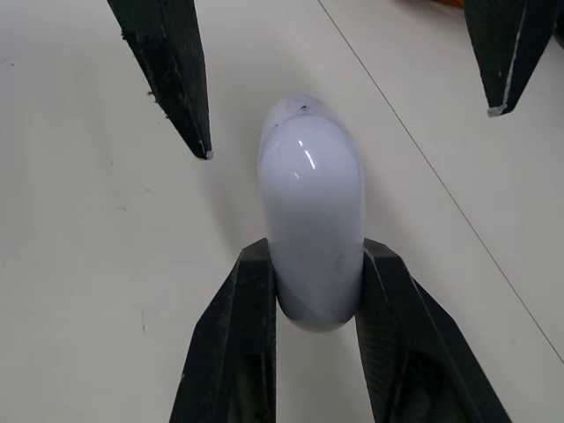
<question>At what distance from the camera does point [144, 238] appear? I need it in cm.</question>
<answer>around 19.8 centimetres</answer>
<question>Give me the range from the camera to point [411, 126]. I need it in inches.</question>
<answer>around 11.8 inches</answer>
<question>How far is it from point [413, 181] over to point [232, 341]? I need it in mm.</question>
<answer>around 240 millimetres</answer>
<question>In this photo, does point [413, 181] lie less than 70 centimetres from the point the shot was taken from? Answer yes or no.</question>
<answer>yes</answer>
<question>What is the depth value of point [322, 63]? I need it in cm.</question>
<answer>around 31.6 centimetres</answer>
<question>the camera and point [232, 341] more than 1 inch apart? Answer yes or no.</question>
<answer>yes</answer>
